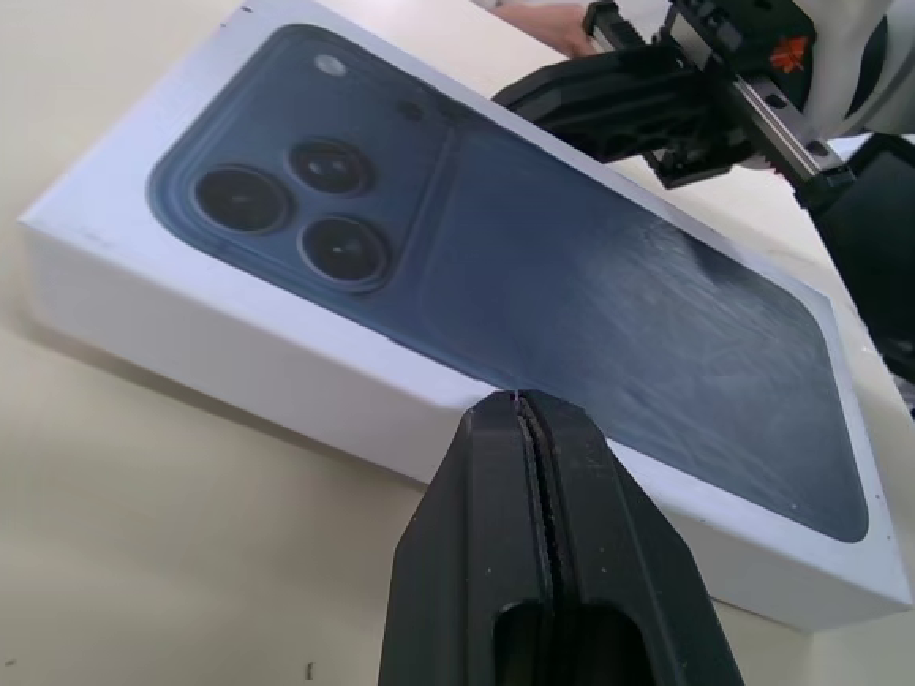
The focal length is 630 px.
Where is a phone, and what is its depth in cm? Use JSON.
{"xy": [331, 176], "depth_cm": 11.8}
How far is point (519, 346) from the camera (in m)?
0.113
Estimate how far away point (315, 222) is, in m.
0.109
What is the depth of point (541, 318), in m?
0.121
